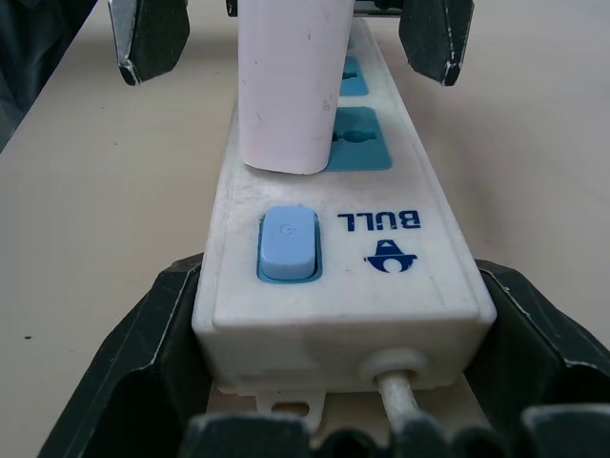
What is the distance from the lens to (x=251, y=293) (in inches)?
2.71

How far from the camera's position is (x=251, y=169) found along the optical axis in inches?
3.75

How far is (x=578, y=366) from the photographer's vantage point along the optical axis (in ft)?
0.19

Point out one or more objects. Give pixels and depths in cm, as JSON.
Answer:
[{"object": "power strip", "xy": [381, 258], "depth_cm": 7.5}, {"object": "charger", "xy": [290, 82], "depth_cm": 8.0}]

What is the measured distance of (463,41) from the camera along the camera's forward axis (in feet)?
0.28

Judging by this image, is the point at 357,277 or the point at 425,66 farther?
the point at 425,66

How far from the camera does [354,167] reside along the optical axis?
0.10m

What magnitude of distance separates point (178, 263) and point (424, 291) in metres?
0.05

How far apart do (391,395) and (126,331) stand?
1.97 inches

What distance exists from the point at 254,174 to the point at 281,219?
21mm

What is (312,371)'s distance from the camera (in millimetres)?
75

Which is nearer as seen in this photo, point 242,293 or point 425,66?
point 242,293

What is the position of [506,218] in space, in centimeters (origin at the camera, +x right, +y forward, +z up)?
(7.3, 13.3, 0.3)

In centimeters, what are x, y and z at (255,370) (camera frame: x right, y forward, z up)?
(-0.9, 7.4, -2.8)

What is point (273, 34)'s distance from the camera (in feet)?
0.24

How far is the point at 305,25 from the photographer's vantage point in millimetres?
72

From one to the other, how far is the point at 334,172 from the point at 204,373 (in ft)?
0.18
